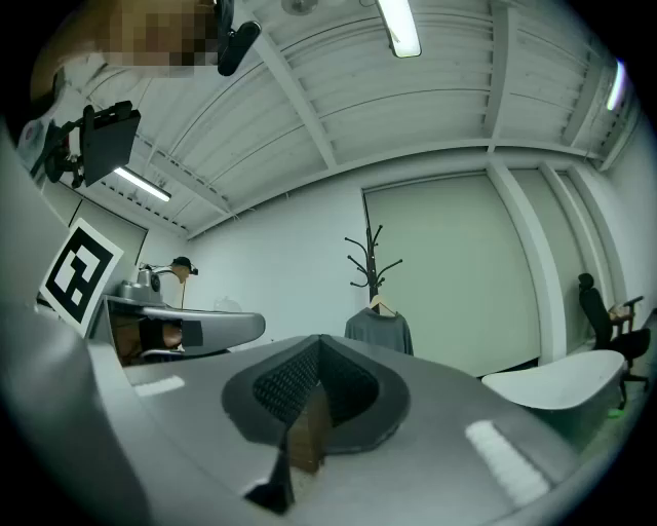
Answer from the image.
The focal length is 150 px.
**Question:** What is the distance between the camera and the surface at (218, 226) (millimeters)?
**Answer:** 2663 millimeters

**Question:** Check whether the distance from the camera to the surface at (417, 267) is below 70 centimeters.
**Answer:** No

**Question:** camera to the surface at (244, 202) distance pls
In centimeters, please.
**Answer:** 212.1 centimeters

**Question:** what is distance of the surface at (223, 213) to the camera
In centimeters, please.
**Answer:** 227.0 centimeters

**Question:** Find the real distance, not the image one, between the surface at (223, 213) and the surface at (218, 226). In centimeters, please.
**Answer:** 57.8 centimeters

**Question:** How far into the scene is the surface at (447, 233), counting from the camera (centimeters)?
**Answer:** 124.8 centimeters

